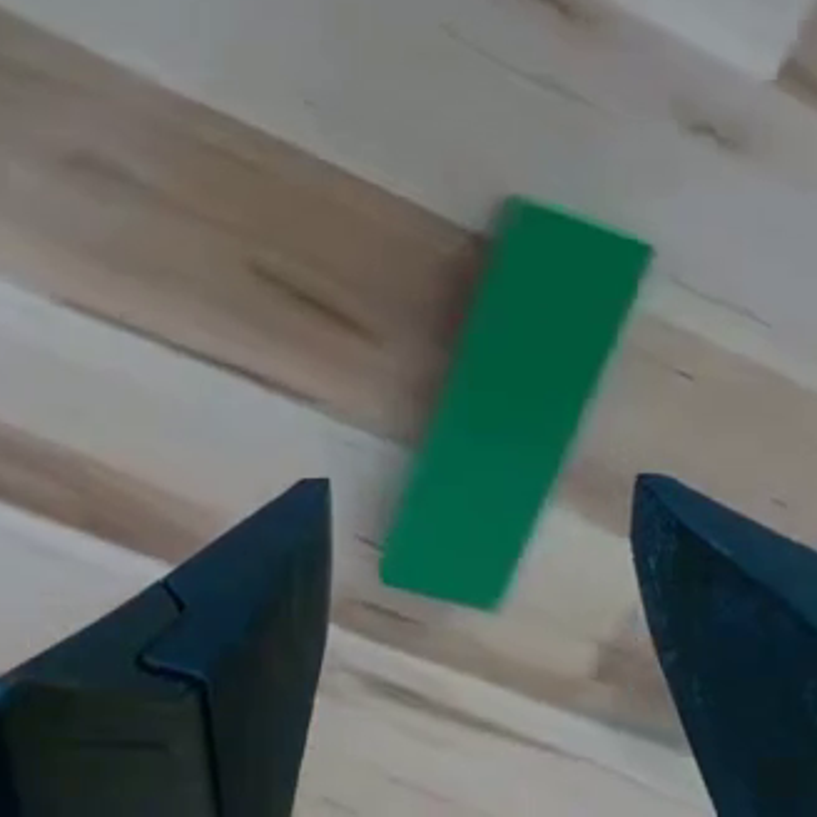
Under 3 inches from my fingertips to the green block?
yes
